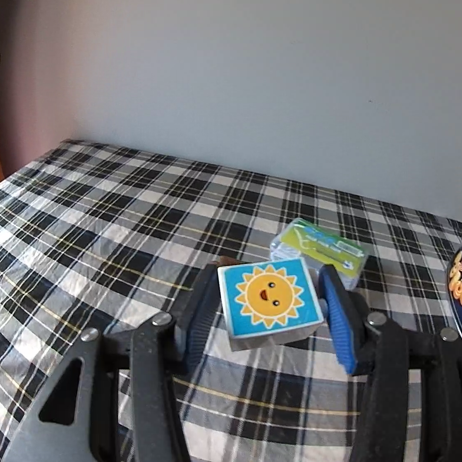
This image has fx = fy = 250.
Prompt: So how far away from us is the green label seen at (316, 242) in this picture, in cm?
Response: 21.4 cm

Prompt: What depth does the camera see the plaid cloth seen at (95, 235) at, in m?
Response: 0.202 m

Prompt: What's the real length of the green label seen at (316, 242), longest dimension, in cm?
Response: 7.2 cm

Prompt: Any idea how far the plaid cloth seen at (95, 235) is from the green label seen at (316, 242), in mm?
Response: 208 mm

